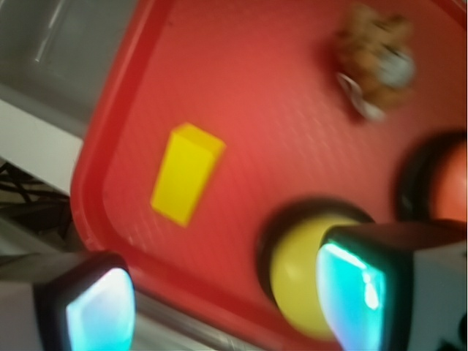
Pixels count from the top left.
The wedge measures 1.3 inches across.
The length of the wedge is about 2.5 inches.
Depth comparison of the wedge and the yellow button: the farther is the wedge.
